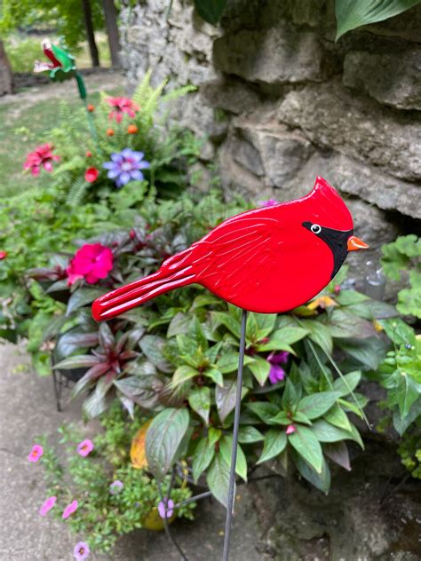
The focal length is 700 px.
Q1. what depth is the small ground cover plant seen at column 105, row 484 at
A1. 83.9 cm

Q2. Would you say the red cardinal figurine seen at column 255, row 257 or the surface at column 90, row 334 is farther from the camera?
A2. the surface at column 90, row 334

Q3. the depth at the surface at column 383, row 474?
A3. 84.2 cm

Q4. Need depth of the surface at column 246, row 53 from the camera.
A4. 98.8 cm

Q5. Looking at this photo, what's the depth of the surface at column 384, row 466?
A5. 84.3 cm

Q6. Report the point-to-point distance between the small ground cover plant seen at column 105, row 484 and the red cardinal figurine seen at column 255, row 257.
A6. 39.9 cm

